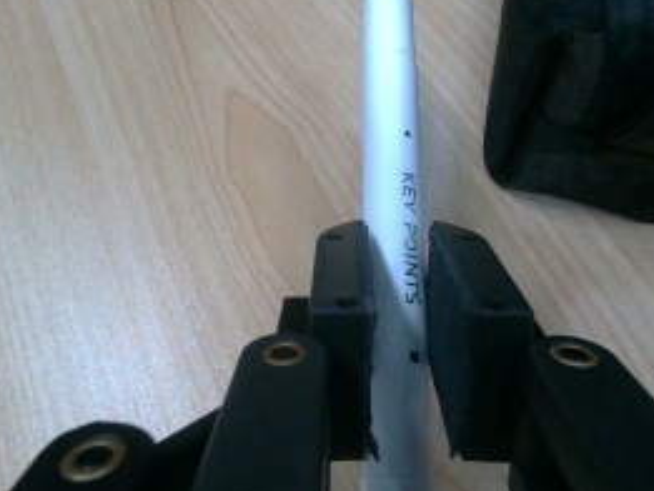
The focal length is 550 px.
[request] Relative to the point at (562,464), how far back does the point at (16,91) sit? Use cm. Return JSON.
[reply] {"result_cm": 12.2}
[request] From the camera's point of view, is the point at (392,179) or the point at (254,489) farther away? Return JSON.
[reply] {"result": "point at (392,179)"}
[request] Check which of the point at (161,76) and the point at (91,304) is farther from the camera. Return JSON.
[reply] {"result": "point at (161,76)"}
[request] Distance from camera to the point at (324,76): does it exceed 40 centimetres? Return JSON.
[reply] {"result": false}
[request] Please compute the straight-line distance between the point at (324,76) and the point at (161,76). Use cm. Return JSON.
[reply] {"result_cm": 5.5}
